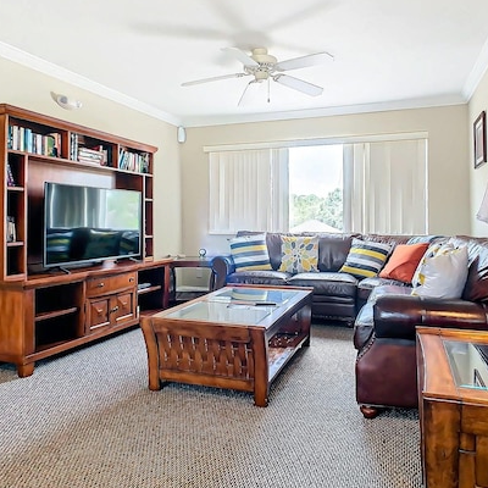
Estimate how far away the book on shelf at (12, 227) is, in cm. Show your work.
Edges: (11, 216), (11, 242)
Real size ~ 19.4 cm
Size in pixels = 242 - 216 = 26 px
Focal length ~ 400 px
Distance = focal length * real size / size in pixels = 400 * 19.4 / 26 = 298.5 cm
